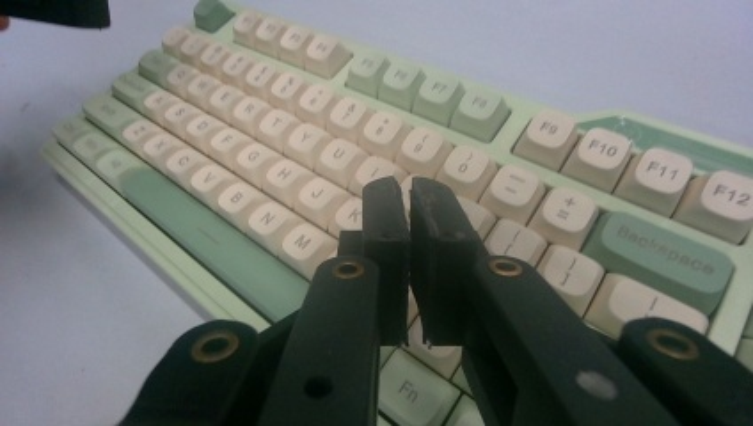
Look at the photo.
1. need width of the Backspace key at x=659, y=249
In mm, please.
17 mm.
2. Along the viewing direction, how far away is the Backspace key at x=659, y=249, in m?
0.113 m.
